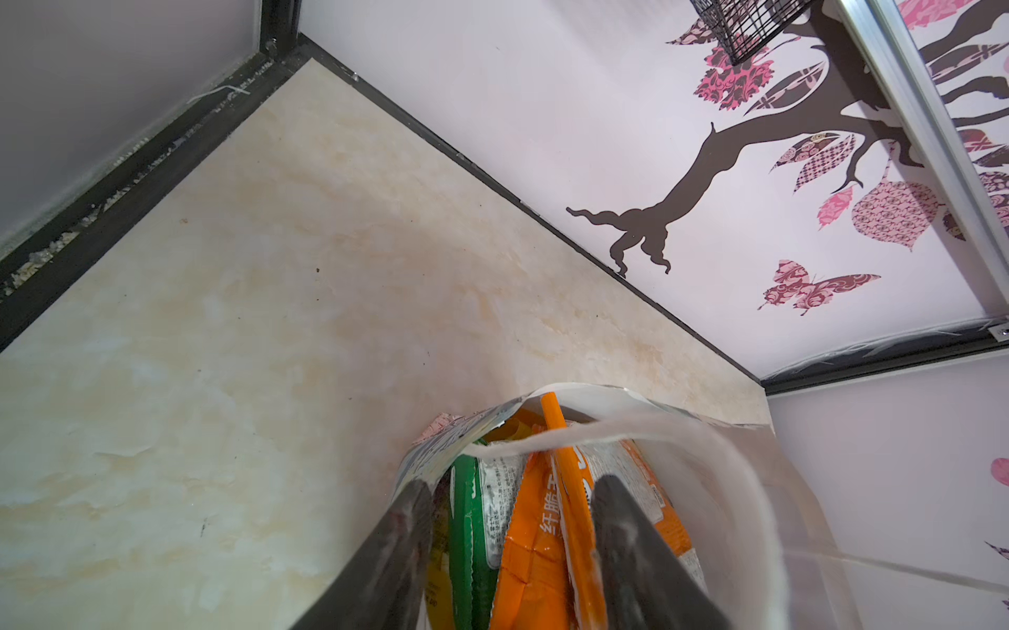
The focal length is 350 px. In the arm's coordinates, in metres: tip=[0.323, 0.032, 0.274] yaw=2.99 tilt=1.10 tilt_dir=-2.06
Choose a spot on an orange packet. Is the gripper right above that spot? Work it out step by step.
Orange packet: pixel (569, 462)
Going straight down, the gripper lands at: (326, 519)
Offset right in the picture ≈ 0.063 m
Offset up in the picture ≈ 0.019 m
Picture right, in the arm's axes = (cos(yaw), sin(yaw)) = (cos(2.99), sin(2.99)) = (-0.989, 0.151)
Picture up, in the arm's axes = (-sin(yaw), cos(yaw)) = (-0.151, -0.989)
Move = offset right · picture right + offset up · picture up = 0.063 · (-0.989, 0.151) + 0.019 · (-0.151, -0.989) = (-0.065, -0.009) m
Goal = tip + move = (0.323, 0.032) + (-0.065, -0.009) = (0.258, 0.023) m
Distance to move = √((-0.065)² + (-0.009)²) = 0.066 m
Lined up (within 0.02 m)? 0.066 ≥ 0.02, so no
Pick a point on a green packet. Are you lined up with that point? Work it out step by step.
Green packet: pixel (485, 482)
Going straight down, the gripper lands at: (326, 519)
Offset right in the picture ≈ 0.042 m
Offset up in the picture ≈ 0.014 m
Picture right, in the arm's axes = (cos(yaw), sin(yaw)) = (cos(2.99), sin(2.99)) = (-0.989, 0.151)
Picture up, in the arm's axes = (-sin(yaw), cos(yaw)) = (-0.151, -0.989)
Move = offset right · picture right + offset up · picture up = 0.042 · (-0.989, 0.151) + 0.014 · (-0.151, -0.989) = (-0.044, -0.008) m
Goal = tip + move = (0.323, 0.032) + (-0.044, -0.008) = (0.279, 0.024) m
Distance to move = √((-0.044)² + (-0.008)²) = 0.045 m
Lined up (within 0.02 m)? 0.045 ≥ 0.02, so no
